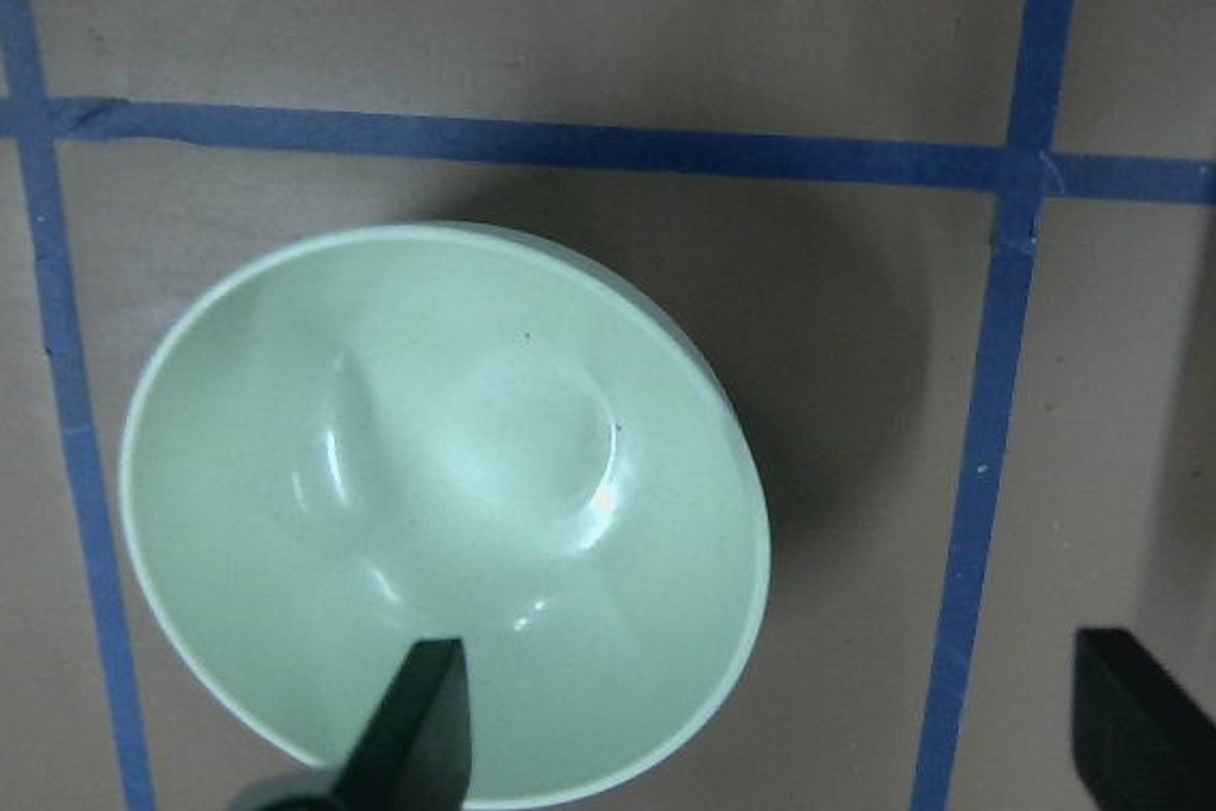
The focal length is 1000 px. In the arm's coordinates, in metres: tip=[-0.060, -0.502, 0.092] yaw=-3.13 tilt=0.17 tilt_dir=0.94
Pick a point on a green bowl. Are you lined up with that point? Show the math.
Green bowl: pixel (408, 434)
Going straight down, the gripper lands at: (769, 551)
Gap right in the picture ≈ -0.092 m
Gap up in the picture ≈ 0.002 m
Picture right, in the arm's axes = (cos(yaw), sin(yaw)) = (cos(-3.13), sin(-3.13)) = (-1.000, -0.012)
Picture up, in the arm's axes = (-sin(yaw), cos(yaw)) = (0.012, -1.000)
Move = gap right · picture right + gap up · picture up = -0.092 · (-1.000, -0.012) + 0.002 · (0.012, -1.000) = (0.092, -0.001) m
Target = tip + move = (-0.060, -0.502) + (0.092, -0.001) = (0.032, -0.503) m
Distance to move = √(0.092² + (-0.001)²) = 0.092 m
Lined up (within 0.02 m)? 0.092 ≥ 0.02, so no
